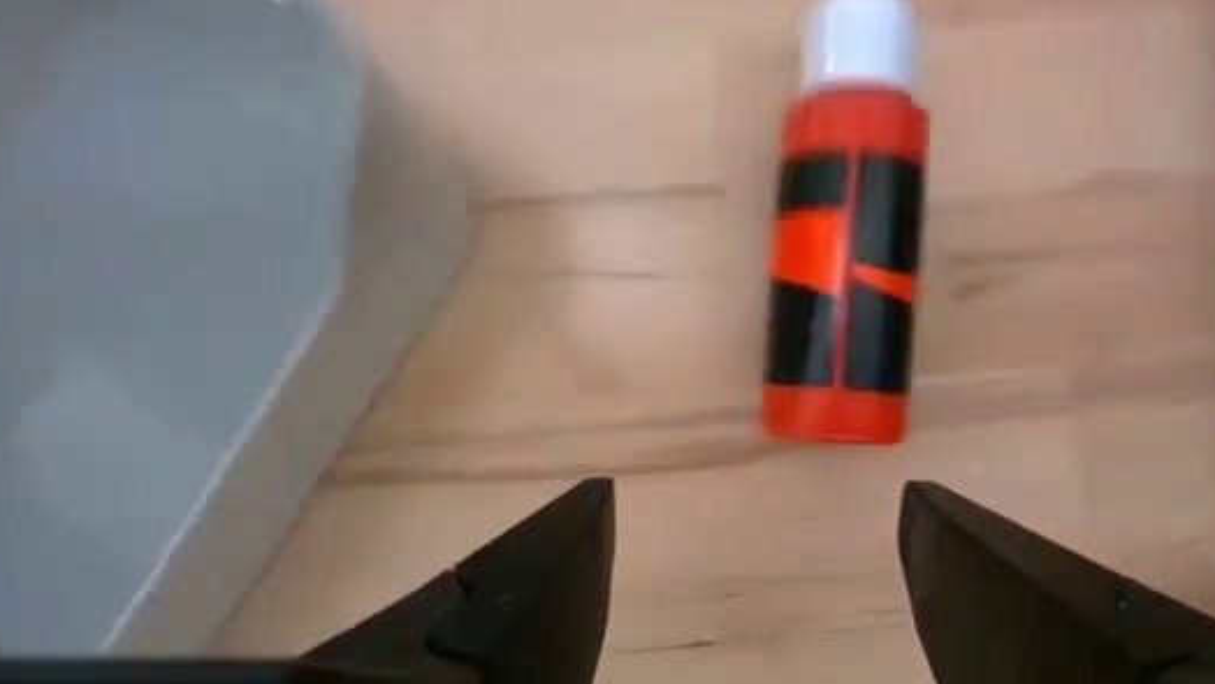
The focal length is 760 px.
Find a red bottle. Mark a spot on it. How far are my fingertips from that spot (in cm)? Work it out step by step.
Where the fingertips would meet: pixel (762, 510), depth ≈ 10.9 cm
Red bottle: pixel (845, 258), depth ≈ 15.9 cm
Forward = object depth − fingertip depth = 15.9 − 10.9 = 5.0 cm
Right of the fingertips ≈ 2.2 cm
Down from the fingertips ≈ -4.5 cm
Distance = √(forward² + right² + down²) = √(5.0² + 2.2² + (-4.5)²) = 7.1 cm
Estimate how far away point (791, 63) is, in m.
0.189
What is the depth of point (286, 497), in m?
0.193
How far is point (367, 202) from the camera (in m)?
0.191
